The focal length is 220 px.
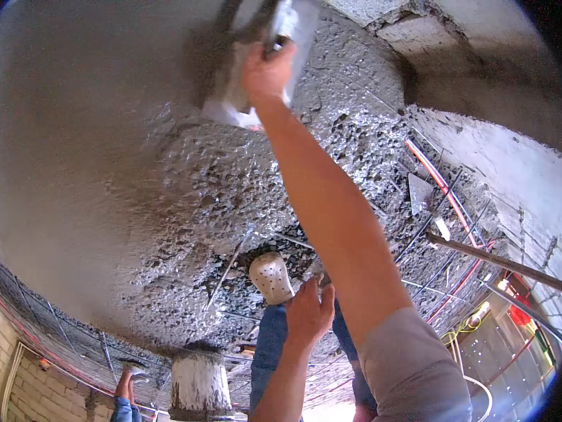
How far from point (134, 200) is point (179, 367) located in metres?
0.80

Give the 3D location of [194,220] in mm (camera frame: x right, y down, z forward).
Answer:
(-204, 22, 485)

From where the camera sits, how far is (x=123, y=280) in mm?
520

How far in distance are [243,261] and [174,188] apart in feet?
1.09

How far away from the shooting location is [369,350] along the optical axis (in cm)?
17.0

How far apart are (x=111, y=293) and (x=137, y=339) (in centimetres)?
33.6

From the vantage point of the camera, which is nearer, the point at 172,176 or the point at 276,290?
the point at 172,176

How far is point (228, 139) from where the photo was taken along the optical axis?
400 mm

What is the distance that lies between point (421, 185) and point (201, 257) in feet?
2.39

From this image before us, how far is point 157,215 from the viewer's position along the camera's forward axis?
442 mm

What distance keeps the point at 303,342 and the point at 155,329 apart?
678 millimetres

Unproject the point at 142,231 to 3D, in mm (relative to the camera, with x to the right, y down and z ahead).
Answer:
(-336, 49, 450)

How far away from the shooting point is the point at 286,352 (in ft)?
1.04

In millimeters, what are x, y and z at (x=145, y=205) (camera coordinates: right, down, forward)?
(-307, -14, 423)

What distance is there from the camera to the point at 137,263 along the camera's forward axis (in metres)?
0.50

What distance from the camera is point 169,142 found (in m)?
0.37

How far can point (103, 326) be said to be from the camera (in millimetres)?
651

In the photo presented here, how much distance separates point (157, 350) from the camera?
2.511 feet

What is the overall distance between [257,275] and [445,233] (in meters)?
0.73
